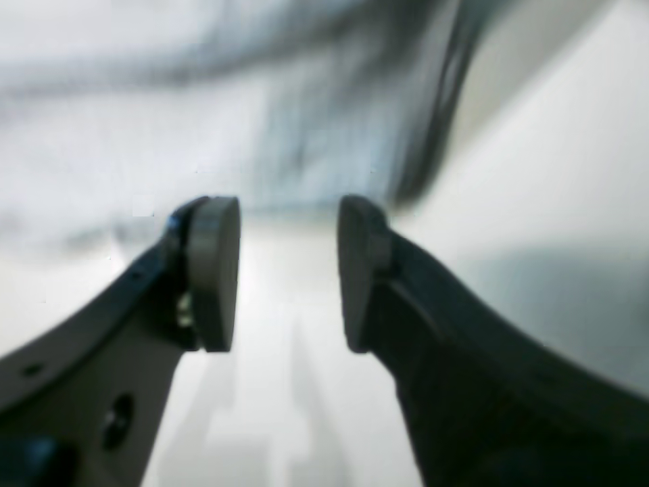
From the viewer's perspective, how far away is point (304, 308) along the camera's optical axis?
227 millimetres

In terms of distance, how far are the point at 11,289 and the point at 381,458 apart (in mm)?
293

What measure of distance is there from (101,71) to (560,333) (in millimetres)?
356

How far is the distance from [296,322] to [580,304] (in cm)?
15.0

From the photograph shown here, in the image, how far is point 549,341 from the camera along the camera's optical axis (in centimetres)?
20.3

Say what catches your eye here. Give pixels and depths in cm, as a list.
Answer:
- blurred t-shirt [55, 134]: 27.6 cm

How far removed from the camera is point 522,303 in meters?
0.21

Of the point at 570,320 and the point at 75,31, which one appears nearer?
the point at 570,320

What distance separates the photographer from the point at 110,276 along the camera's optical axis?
251 mm

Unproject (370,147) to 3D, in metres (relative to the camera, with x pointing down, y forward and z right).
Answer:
(-0.059, 0.233, 0.028)

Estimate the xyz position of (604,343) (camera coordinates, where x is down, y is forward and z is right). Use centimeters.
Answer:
(5.0, 19.9, 13.8)

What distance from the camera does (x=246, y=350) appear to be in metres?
0.23

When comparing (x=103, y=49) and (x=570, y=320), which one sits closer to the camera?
(x=570, y=320)

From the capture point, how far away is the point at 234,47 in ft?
0.85

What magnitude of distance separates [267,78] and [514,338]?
0.782 ft

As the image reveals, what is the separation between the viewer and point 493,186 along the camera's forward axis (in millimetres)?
219

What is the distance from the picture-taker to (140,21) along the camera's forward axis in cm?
27.7
